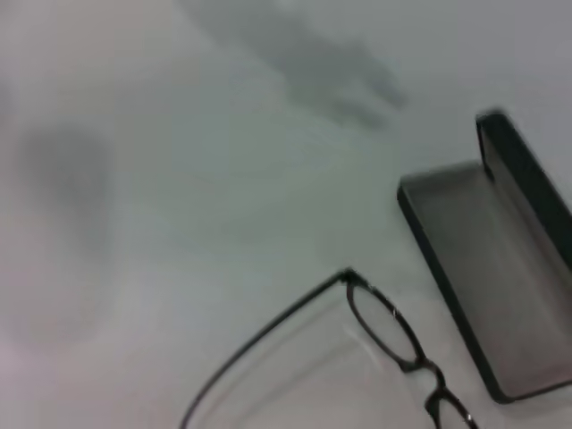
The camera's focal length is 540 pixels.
pixel of the open case: (500, 269)
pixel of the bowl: no bowl in this image
